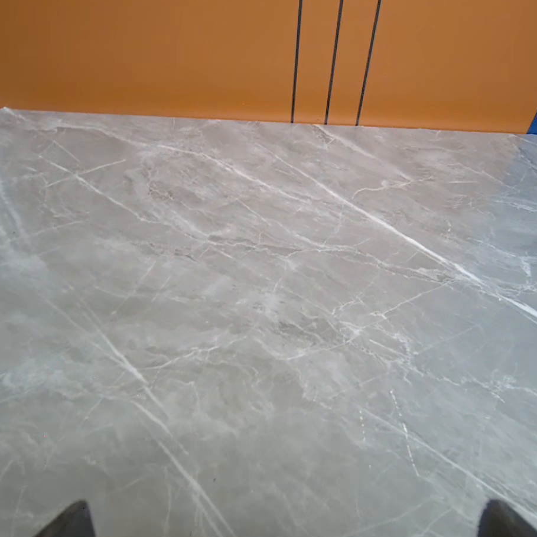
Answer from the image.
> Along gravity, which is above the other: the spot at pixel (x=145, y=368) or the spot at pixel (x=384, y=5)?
the spot at pixel (x=384, y=5)
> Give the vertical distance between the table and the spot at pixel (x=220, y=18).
7.9 centimeters
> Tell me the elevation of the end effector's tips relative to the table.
7.2 centimeters
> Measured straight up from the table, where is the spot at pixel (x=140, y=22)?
7.1 centimeters
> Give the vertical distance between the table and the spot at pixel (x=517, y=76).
4.9 centimeters
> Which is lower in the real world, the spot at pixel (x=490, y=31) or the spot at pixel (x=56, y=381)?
the spot at pixel (x=56, y=381)
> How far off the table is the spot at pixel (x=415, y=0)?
10.3 centimeters
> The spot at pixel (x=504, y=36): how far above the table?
8.2 centimeters
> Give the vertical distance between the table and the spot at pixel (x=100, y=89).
1.5 centimeters
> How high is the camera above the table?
17.4 centimeters
